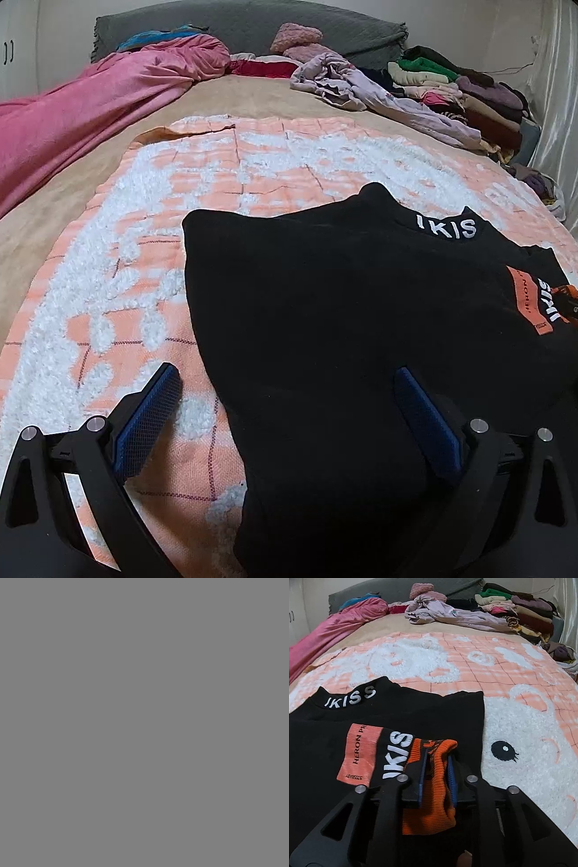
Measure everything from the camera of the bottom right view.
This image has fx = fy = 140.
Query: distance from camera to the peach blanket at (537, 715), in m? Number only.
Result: 0.170
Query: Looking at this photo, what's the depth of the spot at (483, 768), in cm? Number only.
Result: 13.1
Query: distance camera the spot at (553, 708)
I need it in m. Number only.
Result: 0.179
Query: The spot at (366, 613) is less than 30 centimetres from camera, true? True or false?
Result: False.
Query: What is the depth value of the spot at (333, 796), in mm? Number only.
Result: 91
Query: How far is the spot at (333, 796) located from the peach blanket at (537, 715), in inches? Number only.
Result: 11.1
